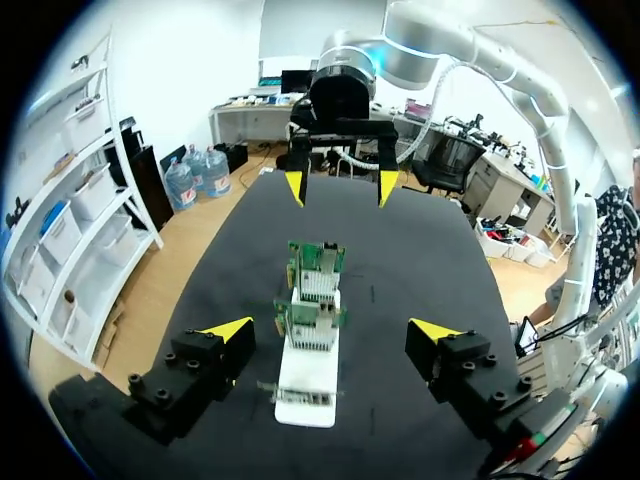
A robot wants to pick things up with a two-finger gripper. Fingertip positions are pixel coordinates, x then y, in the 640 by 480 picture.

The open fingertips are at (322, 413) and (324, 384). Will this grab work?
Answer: Yes

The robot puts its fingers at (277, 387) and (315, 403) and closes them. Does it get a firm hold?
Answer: No

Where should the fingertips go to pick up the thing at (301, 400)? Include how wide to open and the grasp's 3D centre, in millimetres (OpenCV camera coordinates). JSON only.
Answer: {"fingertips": [[295, 412], [298, 379]], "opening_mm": 33, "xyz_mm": [-30, 136, 152]}

